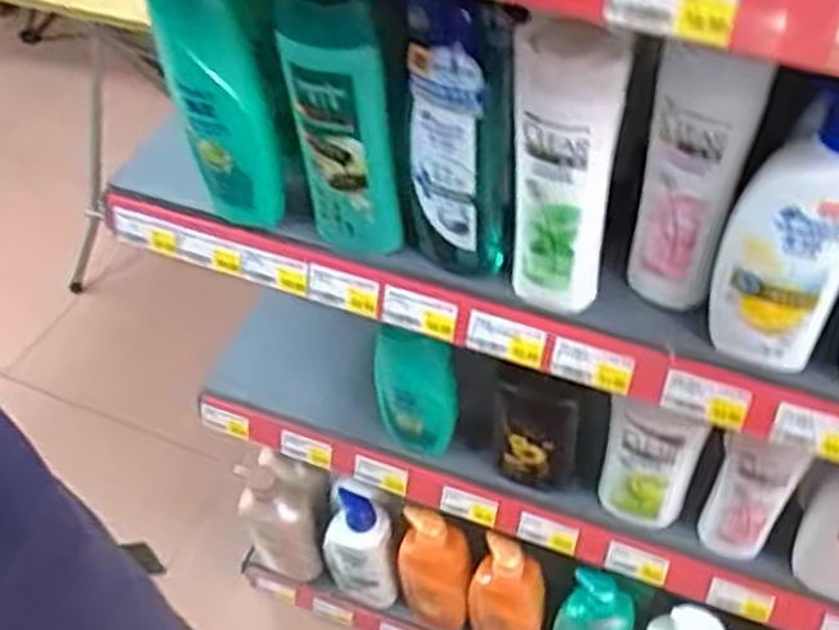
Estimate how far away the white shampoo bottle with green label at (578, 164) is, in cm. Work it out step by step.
Endpoints: (578, 21), (532, 307)
Real size ≈ 19.6 cm
Apparent size = √((578 − 532)² + (307 − 21)²) = 290 px
Focal length ≈ 870 px
Distance from the camera = focal length × real size / apparent size = 870 × 19.6 / 290 = 58.8 cm
